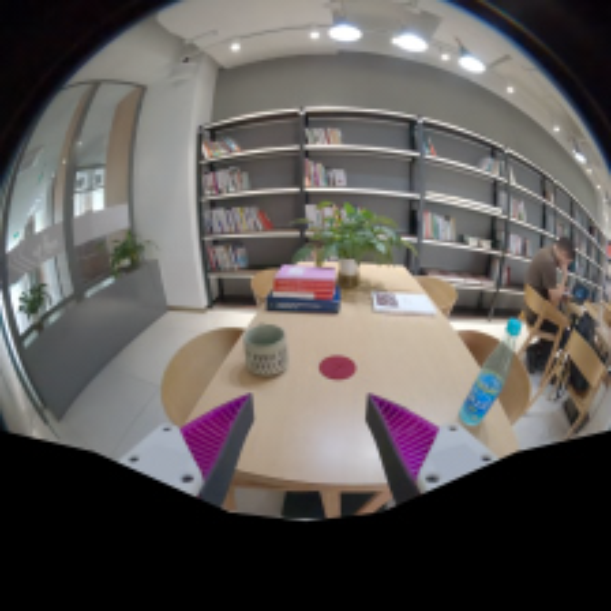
Point to the patterned cup, then give the depth in cm. Don't guess: give missing if it isn't shown.
(265, 350), 48.9 centimetres
Identify whichever of the surface at (186, 214) and the surface at (459, 298) lies farther from the camera.
surface at (459, 298)
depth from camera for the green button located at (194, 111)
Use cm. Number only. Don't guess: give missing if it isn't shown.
missing
I'm trying to tell which is farther from the camera, the surface at (339, 410) or the surface at (121, 295).
surface at (121, 295)
Find a potted plant. Give the pixel, then the depth in cm. Don't guess: give missing if it isn't shown.
(355, 238), 84.3 centimetres
How far is the small red coaster from me, looking through this camera (cm)? Number only. Don't guess: give missing if it isn't shown.
55.6
